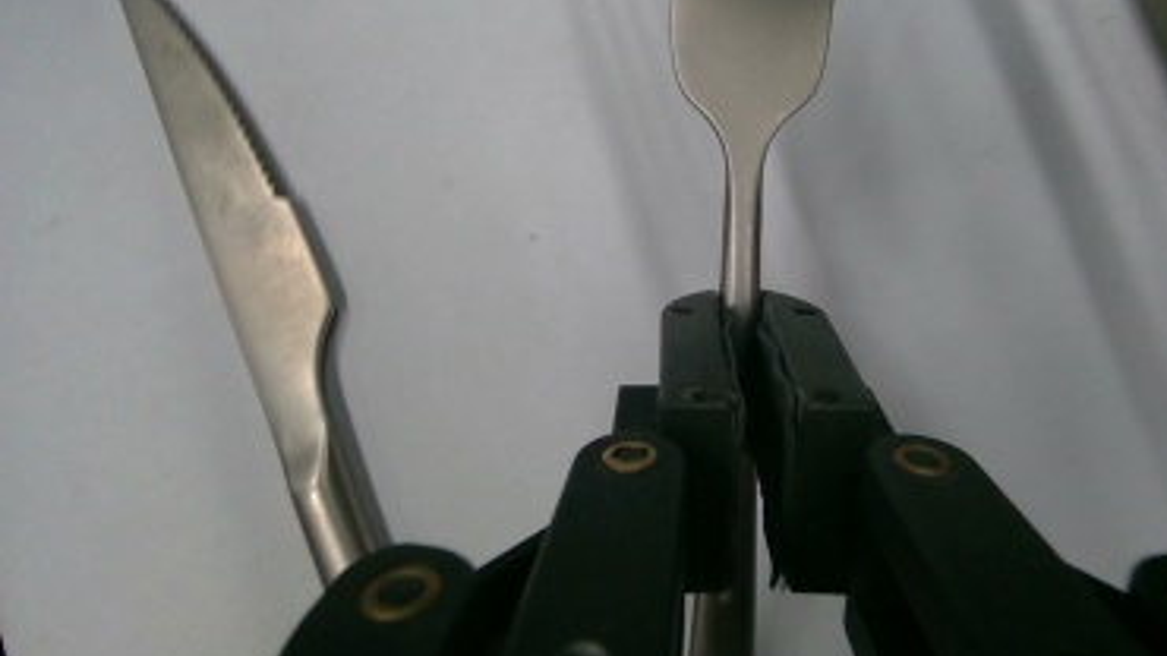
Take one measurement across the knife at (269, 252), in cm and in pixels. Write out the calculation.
True size ≈ 2.0 cm
Opposite edges: (216, 271), (305, 240)
Size in the image = √((305 − 216)² + (271 − 240)²) = 94 px
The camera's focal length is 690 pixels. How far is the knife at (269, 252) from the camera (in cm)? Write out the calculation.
Distance = focal length × true size / size in the image = 690 × 2.0 / 94 = 14.7 cm
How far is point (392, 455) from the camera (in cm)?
13.8
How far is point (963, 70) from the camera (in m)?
0.139
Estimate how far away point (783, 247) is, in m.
0.138
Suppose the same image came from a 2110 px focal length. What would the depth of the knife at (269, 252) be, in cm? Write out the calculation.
Distance = focal length × true size / size in the image = 2110 × 2.0 / 94 = 44.9 cm
